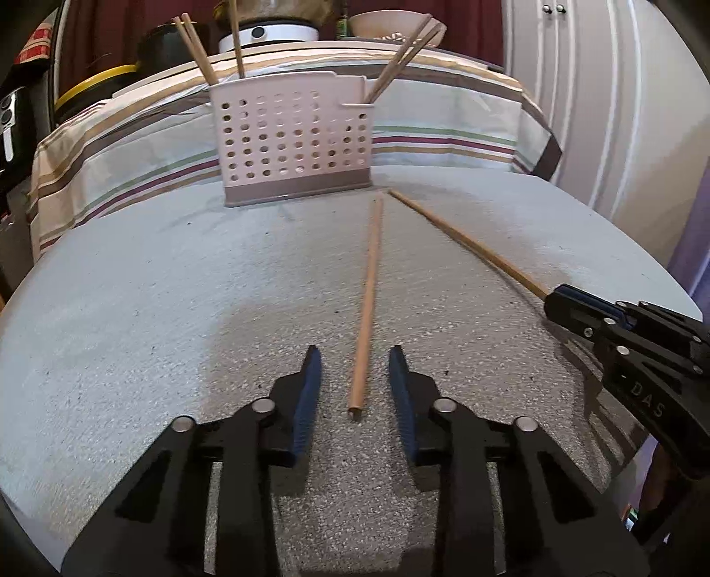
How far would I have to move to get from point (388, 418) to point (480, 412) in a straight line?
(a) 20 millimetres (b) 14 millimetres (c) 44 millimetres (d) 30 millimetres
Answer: c
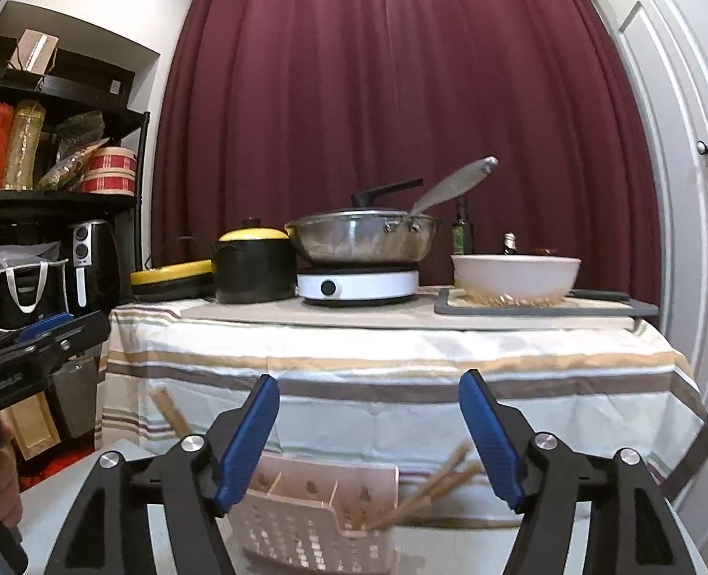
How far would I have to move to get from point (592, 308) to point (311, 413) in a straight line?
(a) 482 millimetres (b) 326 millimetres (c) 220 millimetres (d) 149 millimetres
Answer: a
